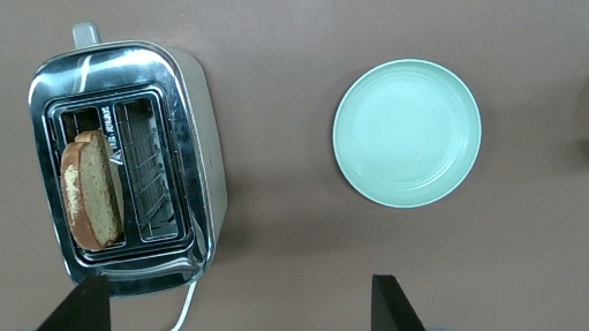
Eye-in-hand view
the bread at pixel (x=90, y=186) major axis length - 10.8cm
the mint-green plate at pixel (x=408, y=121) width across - 19.8cm
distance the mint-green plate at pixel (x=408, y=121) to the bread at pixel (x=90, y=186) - 41.0cm
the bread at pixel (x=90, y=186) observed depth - 39.8cm
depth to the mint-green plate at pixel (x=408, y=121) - 60.6cm
